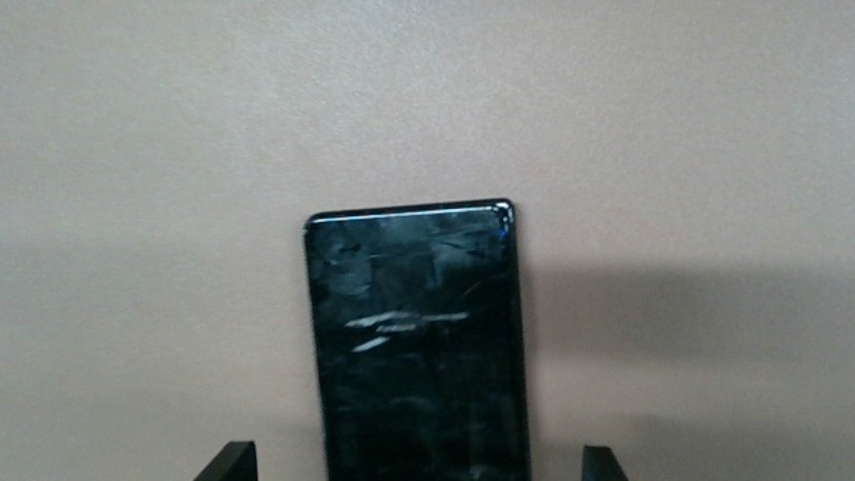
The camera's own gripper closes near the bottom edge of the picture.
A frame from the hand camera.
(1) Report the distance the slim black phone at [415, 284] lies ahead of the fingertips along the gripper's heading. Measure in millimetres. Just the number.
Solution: 29
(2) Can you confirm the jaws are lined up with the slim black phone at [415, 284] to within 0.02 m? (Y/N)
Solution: N.
